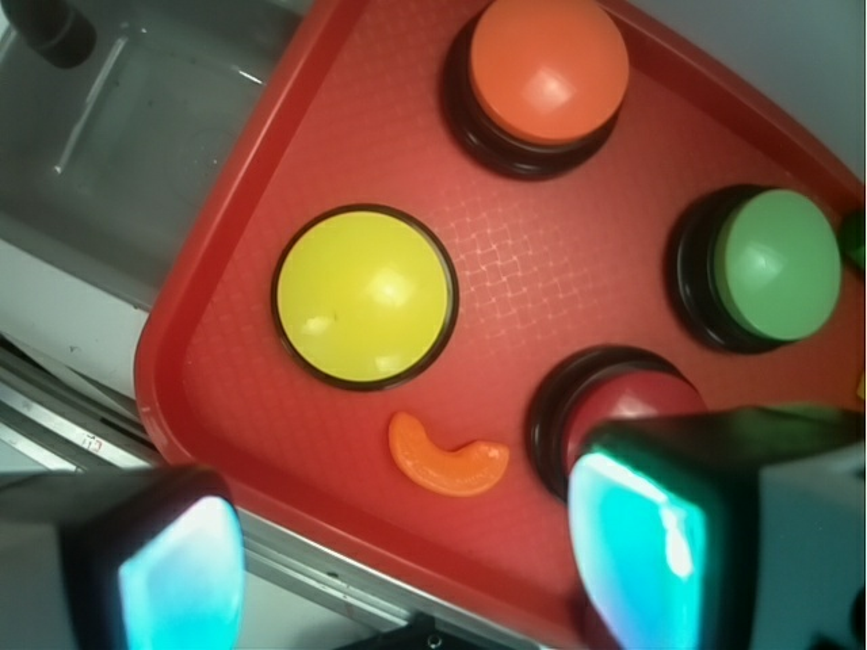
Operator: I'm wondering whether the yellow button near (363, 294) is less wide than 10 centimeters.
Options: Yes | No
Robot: Yes
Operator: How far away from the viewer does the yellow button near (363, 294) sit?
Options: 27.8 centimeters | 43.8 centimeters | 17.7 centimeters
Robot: 17.7 centimeters
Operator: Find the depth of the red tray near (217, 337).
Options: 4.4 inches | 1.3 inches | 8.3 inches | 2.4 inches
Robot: 8.3 inches
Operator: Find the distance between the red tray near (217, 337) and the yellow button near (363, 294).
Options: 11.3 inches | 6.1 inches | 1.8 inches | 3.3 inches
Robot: 3.3 inches
